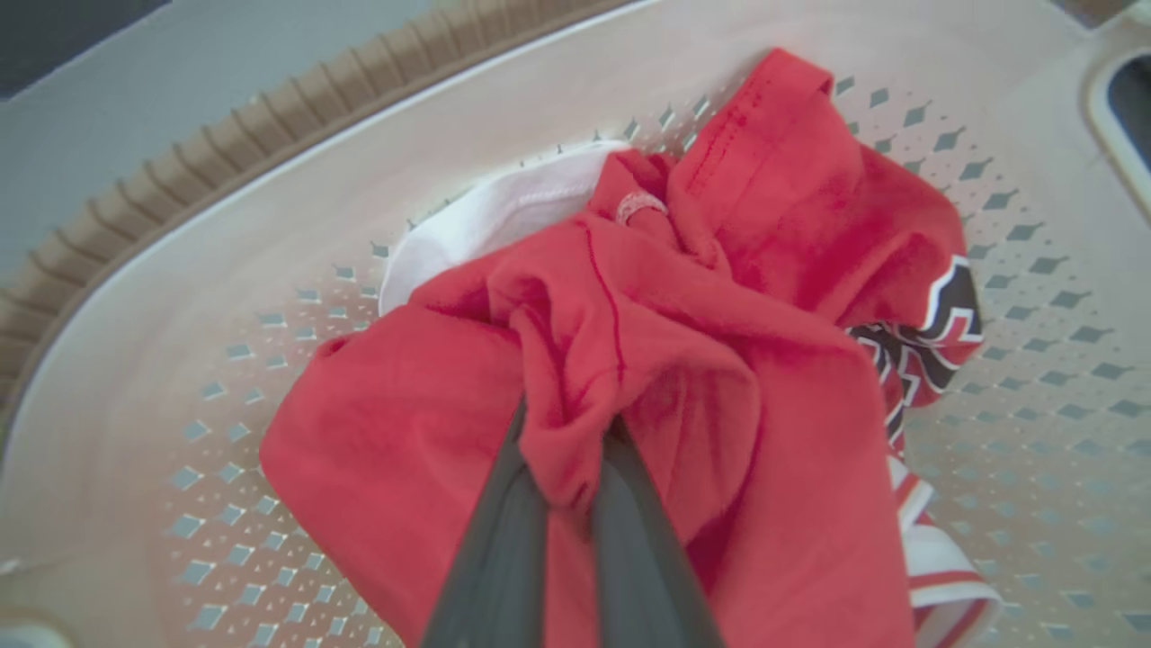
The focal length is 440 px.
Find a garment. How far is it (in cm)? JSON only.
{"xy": [521, 201], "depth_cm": 13.3}
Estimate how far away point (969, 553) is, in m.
0.15
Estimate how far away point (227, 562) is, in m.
0.12
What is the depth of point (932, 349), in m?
0.15
